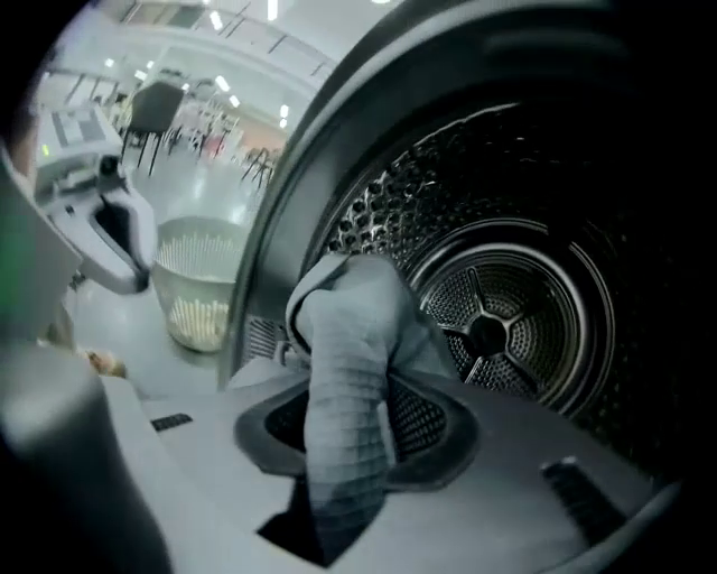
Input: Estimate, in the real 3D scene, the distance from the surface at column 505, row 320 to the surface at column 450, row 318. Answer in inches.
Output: 5.6 in
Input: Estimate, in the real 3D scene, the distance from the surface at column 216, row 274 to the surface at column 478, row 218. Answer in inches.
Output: 33.8 in
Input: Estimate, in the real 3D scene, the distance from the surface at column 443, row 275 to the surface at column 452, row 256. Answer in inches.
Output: 2.5 in
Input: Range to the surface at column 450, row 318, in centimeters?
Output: 42.9 cm
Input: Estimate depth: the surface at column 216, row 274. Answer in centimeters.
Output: 52.1 cm
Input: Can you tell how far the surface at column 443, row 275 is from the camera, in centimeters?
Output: 46.8 cm
